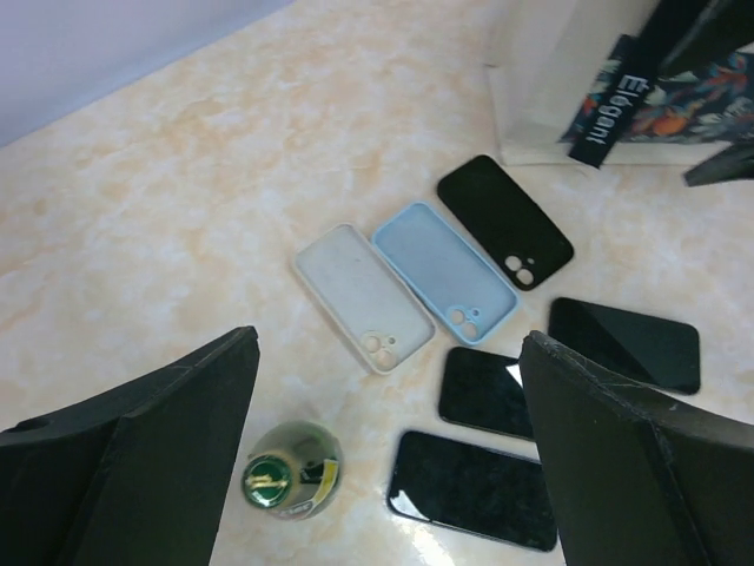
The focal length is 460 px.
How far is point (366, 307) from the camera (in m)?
0.447
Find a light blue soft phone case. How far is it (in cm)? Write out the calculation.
Pixel: (445, 271)
Edges: (396, 217), (496, 325)
Size in the image = sqrt((496 - 396)**2 + (325 - 217)**2) = 147 px
Real size ~ 14.9 cm
Depth = focal length * real size / size in the image = 460 * 14.9 / 147 = 46.6 cm
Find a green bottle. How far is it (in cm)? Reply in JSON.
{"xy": [291, 474], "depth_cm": 22.6}
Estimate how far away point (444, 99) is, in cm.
53.7
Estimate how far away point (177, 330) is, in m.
0.432
